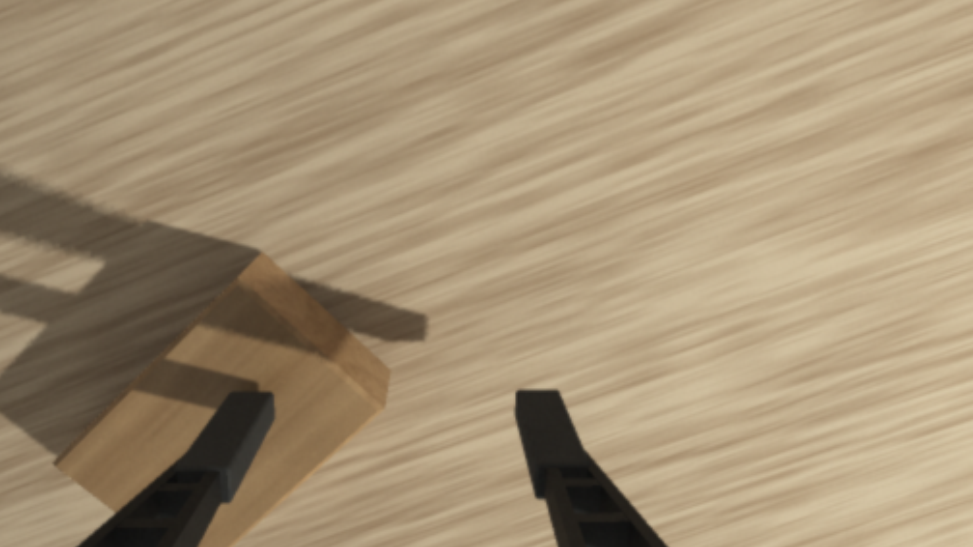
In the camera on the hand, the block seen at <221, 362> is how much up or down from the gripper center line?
up: 1.0 cm
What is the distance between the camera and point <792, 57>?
17.0 cm
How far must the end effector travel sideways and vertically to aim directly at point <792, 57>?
right: 9.7 cm / up: 7.9 cm
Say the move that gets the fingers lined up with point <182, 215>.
left: 5.5 cm / up: 4.1 cm
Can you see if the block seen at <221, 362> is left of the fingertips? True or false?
true
